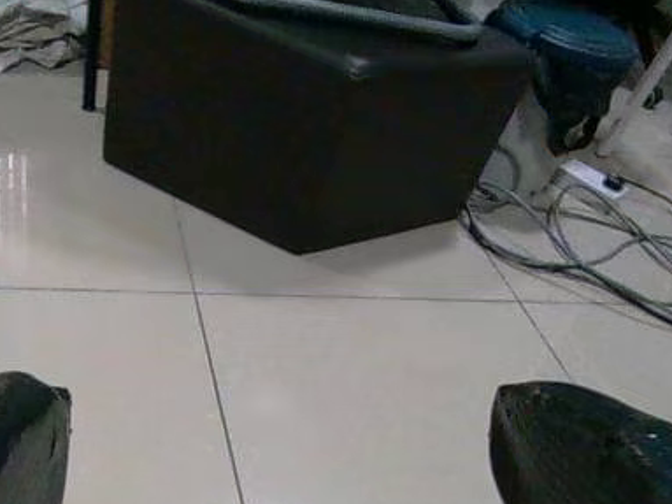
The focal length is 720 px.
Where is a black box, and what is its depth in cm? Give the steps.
Location: (311, 104)
Endpoints: (274, 245), (326, 17)
Size in the image = √((326 − 274)² + (245 − 17)²) = 234 px
Actual size ≈ 31.5 cm
Depth = focal length × actual size ÷ size in the image = 720 × 31.5 ÷ 234 = 96.9 cm
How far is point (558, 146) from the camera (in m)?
1.226
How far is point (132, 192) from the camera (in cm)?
110.2
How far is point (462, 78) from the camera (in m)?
0.971
